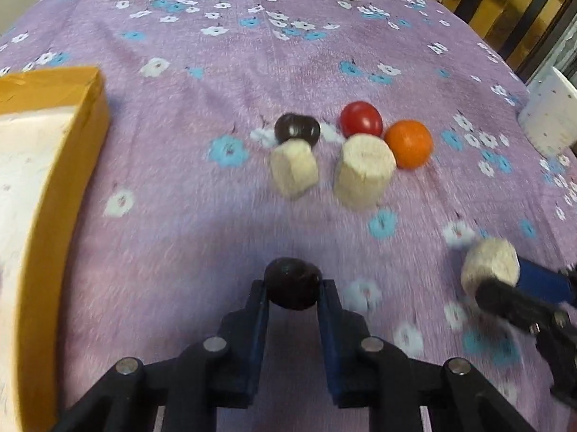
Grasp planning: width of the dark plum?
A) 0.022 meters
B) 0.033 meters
A)
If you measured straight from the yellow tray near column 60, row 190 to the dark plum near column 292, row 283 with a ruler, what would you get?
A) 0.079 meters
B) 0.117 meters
B)
